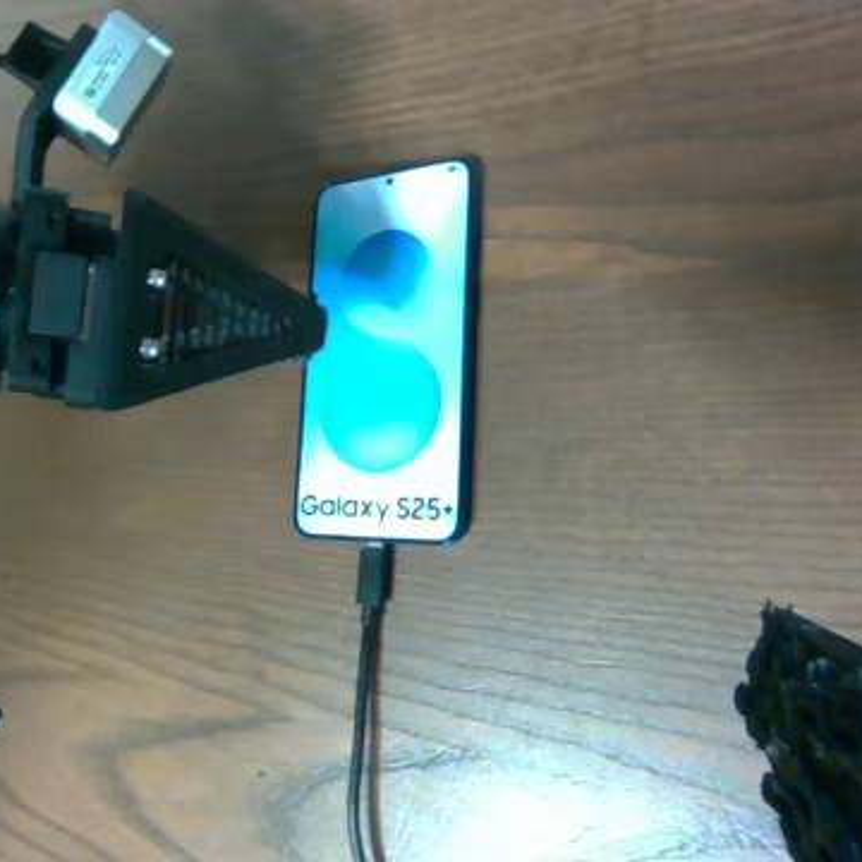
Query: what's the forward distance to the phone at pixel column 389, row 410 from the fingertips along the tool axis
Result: 21.9 centimetres forward.
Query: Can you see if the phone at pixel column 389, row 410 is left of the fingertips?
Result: No
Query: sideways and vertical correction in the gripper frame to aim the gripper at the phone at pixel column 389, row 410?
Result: 2.2 centimetres right, 5.4 centimetres down.
